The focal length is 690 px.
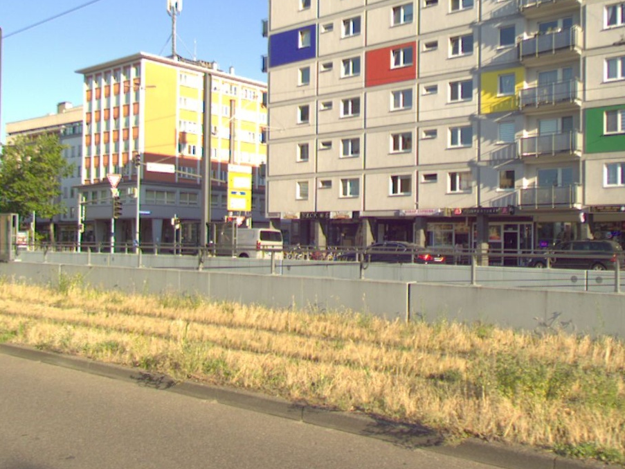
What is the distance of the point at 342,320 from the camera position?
1054 centimetres

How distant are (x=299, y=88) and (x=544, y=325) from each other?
44.7 meters

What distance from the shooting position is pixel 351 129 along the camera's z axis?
159 feet

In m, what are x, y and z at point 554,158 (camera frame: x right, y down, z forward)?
(13.58, -4.14, 38.55)

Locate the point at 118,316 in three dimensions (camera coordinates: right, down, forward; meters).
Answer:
(-3.34, 1.38, 12.01)

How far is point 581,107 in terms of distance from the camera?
3782 cm

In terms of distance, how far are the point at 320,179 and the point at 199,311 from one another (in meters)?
38.7

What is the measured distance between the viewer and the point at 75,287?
1540 cm

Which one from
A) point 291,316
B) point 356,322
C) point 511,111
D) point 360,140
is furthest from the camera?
point 360,140

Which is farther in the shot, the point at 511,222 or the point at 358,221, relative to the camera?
the point at 358,221

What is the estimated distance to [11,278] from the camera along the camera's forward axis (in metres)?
18.3

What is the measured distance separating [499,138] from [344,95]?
12481 millimetres

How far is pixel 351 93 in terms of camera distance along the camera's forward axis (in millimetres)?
48624

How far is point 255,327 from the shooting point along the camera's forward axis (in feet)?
34.9

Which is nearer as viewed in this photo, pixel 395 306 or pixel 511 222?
pixel 395 306

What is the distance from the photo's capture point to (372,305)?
1071 cm

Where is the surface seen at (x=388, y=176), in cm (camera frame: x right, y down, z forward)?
(516, -381, 4628)

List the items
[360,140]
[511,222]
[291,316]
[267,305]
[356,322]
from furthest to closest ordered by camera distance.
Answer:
[360,140] > [511,222] > [267,305] > [291,316] > [356,322]

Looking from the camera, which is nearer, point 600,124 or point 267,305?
point 267,305

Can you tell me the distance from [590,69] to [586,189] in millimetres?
6402

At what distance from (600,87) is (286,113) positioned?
23.4 m

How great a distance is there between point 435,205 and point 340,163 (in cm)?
841

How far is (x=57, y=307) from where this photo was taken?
46.4 feet
